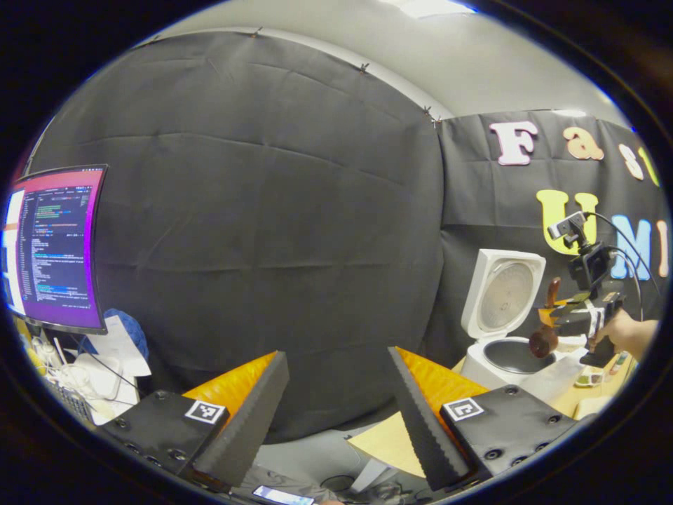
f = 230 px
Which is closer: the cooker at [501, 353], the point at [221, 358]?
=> the cooker at [501, 353]
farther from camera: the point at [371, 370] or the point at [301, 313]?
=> the point at [371, 370]
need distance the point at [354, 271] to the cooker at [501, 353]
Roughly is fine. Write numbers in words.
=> sixty-one centimetres
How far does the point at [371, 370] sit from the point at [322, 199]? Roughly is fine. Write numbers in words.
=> ninety centimetres
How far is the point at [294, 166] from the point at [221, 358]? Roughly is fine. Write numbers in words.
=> seventy-three centimetres
